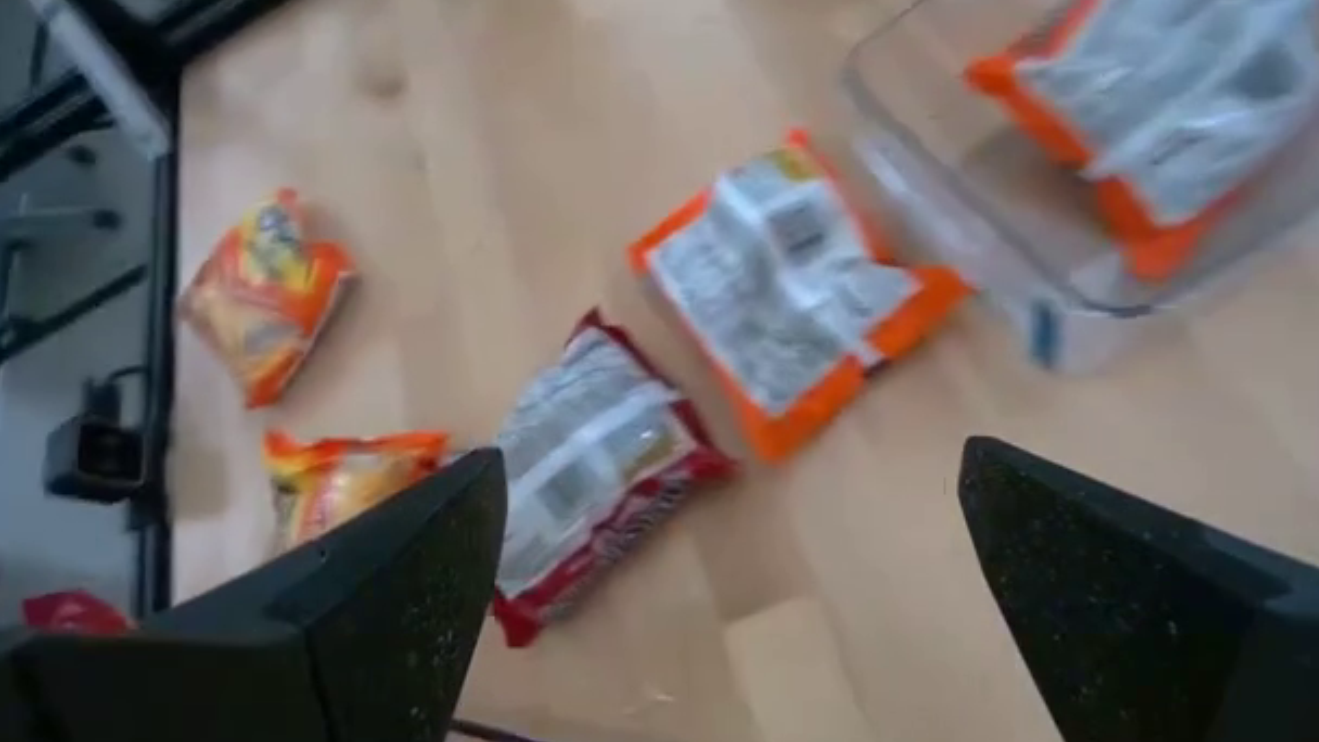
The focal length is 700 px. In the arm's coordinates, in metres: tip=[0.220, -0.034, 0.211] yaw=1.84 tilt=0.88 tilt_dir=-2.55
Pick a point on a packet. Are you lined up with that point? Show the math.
Packet: pixel (795, 298)
Spot straight below the gripper: (882, 627)
Offset right in the image ~ -0.019 m
Offset up in the image ~ 0.146 m
Image right, in the arm's axes = (cos(yaw), sin(yaw)) = (cos(1.84), sin(1.84)) = (-0.266, 0.964)
Image up, in the arm's axes = (-sin(yaw), cos(yaw)) = (-0.964, -0.266)
Move = offset right * image right + offset up * image up = -0.019 * (-0.266, 0.964) + 0.146 * (-0.964, -0.266) = (-0.136, -0.057) m
Target = tip + move = (0.220, -0.034) + (-0.136, -0.057) = (0.084, -0.091) m
Distance to move = sqrt((-0.136)**2 + (-0.057)**2) = 0.147 m
Lined up (within 0.02 m)? 0.147 >= 0.02, so no
